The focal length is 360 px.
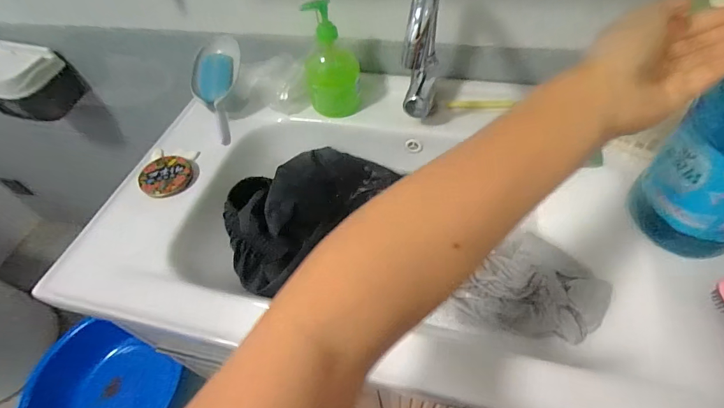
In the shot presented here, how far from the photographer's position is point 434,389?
0.352m

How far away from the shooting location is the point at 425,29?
0.330 metres

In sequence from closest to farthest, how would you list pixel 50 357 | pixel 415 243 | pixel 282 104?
pixel 415 243
pixel 282 104
pixel 50 357

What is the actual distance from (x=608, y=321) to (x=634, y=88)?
28.9 cm

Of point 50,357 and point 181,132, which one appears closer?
point 181,132

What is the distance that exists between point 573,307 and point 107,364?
104.3 centimetres

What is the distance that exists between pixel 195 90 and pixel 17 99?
18.77 inches

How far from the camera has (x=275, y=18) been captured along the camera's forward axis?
61.6 centimetres

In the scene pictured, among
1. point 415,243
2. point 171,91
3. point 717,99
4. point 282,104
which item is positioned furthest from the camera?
point 171,91

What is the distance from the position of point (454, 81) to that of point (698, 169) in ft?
1.116

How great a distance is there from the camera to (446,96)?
0.585m

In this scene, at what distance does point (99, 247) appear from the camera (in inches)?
19.02

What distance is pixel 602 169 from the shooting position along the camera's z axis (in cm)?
50.3

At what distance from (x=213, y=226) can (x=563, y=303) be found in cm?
46.7

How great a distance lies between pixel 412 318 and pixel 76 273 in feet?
1.524

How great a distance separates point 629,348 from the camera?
1.262 ft

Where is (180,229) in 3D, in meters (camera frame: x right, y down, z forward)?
(-0.243, 0.034, 0.485)

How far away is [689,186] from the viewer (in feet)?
1.158

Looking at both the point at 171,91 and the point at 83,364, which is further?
the point at 171,91

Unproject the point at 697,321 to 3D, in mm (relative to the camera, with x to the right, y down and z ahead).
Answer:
(337, 118, 366)

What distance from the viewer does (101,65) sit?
2.767ft

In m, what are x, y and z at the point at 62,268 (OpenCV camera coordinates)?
(-0.371, 0.080, 0.452)

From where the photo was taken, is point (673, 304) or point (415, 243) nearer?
point (415, 243)
